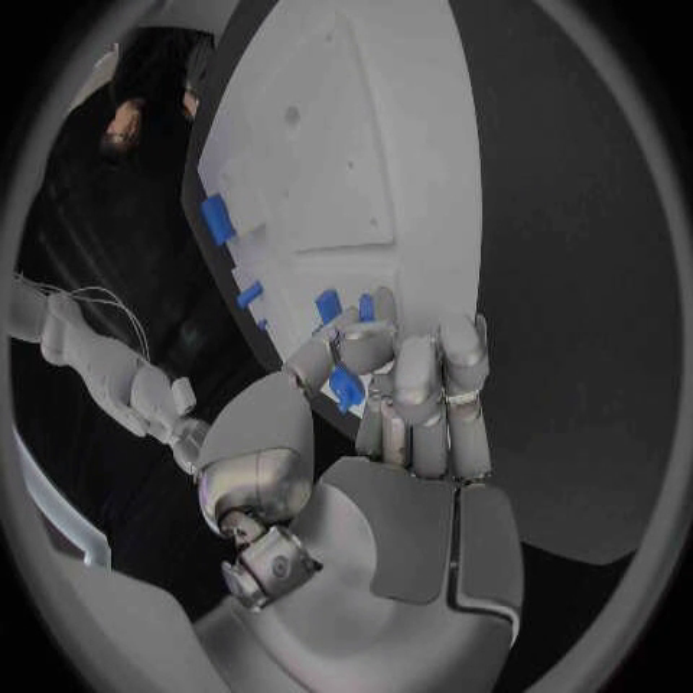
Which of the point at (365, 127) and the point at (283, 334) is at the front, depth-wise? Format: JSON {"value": "point at (365, 127)"}
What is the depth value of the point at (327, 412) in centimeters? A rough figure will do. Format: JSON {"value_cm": 47}
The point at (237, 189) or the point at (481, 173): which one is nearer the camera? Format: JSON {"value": "point at (481, 173)"}
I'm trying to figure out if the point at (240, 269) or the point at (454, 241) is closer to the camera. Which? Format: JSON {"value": "point at (454, 241)"}
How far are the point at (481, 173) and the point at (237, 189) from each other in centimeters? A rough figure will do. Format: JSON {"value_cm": 23}
